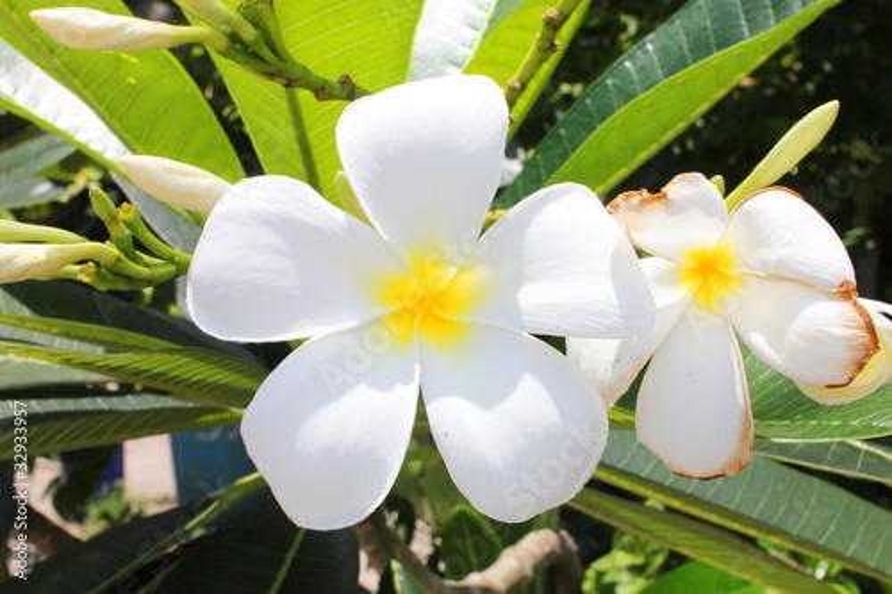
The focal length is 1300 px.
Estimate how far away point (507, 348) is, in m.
0.214
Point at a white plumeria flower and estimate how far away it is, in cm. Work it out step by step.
Location: (420, 313)
Edge pixels: (259, 177), (594, 466)
Apparent span = sqrt((594 - 259)^2 + (466 - 177)^2) = 442 px
Real span: about 7.1 cm
Distance from the camera = focal length * real span / apparent span = 1300 * 7.1 / 442 = 20.9 cm
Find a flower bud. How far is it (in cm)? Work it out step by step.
Location: (120, 31)
Edge pixels: (34, 22), (227, 41)
Apparent span = sqrt((227 - 34)^2 + (41 - 22)^2) = 194 px
Real span: about 3.4 cm
Distance from the camera = focal length * real span / apparent span = 1300 * 3.4 / 194 = 22.8 cm
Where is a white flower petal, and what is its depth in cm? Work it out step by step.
Location: (282, 264)
Edge pixels: (189, 270), (395, 259)
Apparent span = sqrt((395 - 189)^2 + (270 - 259)^2) = 206 px
Real span: about 3.3 cm
Distance from the camera = focal length * real span / apparent span = 1300 * 3.3 / 206 = 20.8 cm
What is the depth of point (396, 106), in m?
0.210
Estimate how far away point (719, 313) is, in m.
0.221
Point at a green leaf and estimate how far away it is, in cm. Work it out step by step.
Location: (266, 557)
Edge pixels: (159, 582), (357, 553)
Apparent span = sqrt((357 - 159)^2 + (582 - 553)^2) = 200 px
Real span: about 4.9 cm
Distance from the camera = focal length * real span / apparent span = 1300 * 4.9 / 200 = 31.9 cm
